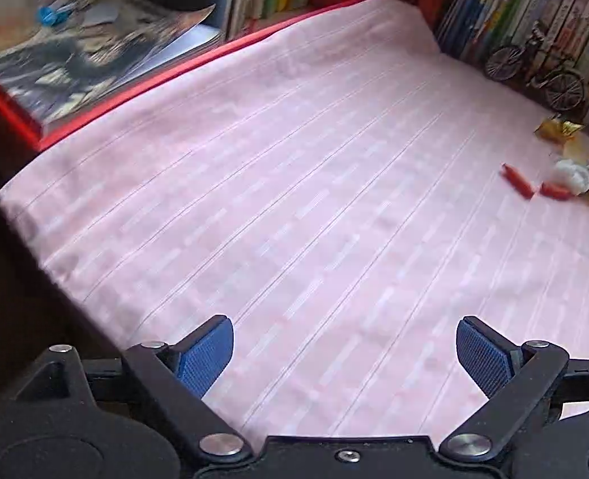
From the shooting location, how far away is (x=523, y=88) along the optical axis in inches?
21.83

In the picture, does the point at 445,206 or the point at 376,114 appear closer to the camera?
the point at 445,206

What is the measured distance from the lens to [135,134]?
312mm

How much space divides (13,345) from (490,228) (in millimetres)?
796

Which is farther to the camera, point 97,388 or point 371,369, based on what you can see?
point 371,369

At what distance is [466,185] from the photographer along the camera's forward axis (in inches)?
14.83

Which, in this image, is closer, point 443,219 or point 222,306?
point 222,306

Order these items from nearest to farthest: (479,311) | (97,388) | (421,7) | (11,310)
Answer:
(97,388)
(479,311)
(421,7)
(11,310)

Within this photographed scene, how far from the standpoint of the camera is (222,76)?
0.367 metres

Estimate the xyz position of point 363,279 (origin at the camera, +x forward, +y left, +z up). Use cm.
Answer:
(29.8, -4.9, -2.8)

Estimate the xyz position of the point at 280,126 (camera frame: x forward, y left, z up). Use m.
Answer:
(0.389, 0.014, 0.106)

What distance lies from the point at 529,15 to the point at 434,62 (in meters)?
0.174

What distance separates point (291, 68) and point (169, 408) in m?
0.422

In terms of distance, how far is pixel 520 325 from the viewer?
0.941 feet

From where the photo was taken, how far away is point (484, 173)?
0.393 metres

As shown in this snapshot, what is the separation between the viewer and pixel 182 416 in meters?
0.070

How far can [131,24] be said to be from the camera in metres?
0.398

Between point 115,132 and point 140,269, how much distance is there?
0.107 metres

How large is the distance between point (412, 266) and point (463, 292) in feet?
0.146

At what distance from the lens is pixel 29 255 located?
0.259 metres

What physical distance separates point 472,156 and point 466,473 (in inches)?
16.10

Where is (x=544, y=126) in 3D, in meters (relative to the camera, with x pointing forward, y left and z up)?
(0.459, -0.316, 0.143)

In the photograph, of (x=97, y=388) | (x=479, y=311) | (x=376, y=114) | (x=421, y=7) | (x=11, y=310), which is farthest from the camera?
(x=11, y=310)
